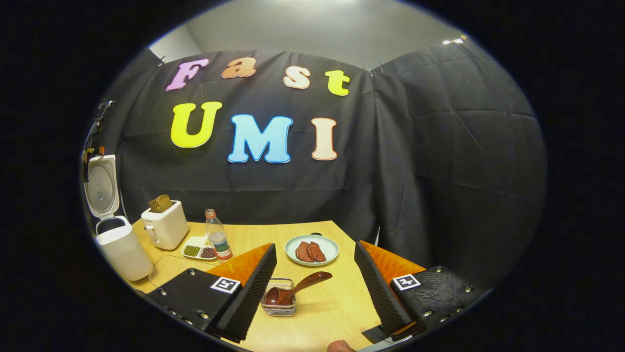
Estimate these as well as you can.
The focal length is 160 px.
1. What's the range from the camera to point (255,99) in centimeters? A rough figure will do. Use a full sentence.
As far as I can tell, point (255,99) is 72 cm from the camera.
2. How far back from the lens is point (272,188) in centimeters? A rough figure will do. Use a full sentence.
The estimated depth of point (272,188) from the camera is 80 cm.
3. Point (333,123) nearer to the lens than the brown wooden spoon at (294,290)?
No
4. The small bottle at (217,235) is how far from the camera in centimeters? A rough figure will do. Use a full sentence.
As far as I can tell, the small bottle at (217,235) is 35 cm from the camera.
5. Roughly how far is the small bottle at (217,235) from the brown wooden spoon at (294,290) in the actual scene in centimeters? A rough figure will do. Use a full sentence.
A string stretched from the small bottle at (217,235) to the brown wooden spoon at (294,290) would measure 28 cm.
6. What depth would a depth sensor at the camera report for the pale green plate at (311,249) in centimeters? A rough figure will do. Use a full sentence.
The pale green plate at (311,249) lies at roughly 49 cm from the camera.
